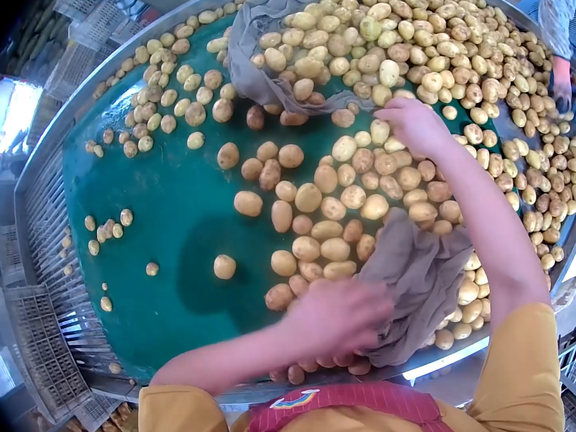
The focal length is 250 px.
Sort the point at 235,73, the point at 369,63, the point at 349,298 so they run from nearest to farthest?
the point at 349,298
the point at 369,63
the point at 235,73

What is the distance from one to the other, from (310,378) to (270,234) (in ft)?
1.055

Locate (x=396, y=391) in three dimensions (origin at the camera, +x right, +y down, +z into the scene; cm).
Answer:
(14.7, 26.0, 26.7)

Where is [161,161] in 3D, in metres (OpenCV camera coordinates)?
(-0.304, -0.128, 0.518)

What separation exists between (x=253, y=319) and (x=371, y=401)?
30.2 cm

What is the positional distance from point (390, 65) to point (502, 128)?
1.011 feet

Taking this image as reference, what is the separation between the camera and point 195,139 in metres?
0.471

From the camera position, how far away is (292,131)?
46.4cm

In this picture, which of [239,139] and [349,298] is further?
[239,139]

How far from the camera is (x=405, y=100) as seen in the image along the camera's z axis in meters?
0.349

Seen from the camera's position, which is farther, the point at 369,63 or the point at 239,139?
the point at 239,139

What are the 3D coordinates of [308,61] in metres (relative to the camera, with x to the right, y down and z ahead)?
(0.025, -0.275, 0.378)

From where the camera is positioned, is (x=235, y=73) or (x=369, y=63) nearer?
(x=369, y=63)

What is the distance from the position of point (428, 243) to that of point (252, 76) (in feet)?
1.445

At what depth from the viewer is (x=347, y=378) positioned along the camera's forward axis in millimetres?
414

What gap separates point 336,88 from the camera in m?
0.434

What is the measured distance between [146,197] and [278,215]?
352 millimetres

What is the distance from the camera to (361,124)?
437mm

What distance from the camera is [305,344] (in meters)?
0.271

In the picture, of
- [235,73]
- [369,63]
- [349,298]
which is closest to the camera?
[349,298]

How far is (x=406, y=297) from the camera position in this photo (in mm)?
354

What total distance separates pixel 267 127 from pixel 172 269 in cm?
37.7

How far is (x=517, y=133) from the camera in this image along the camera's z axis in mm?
368
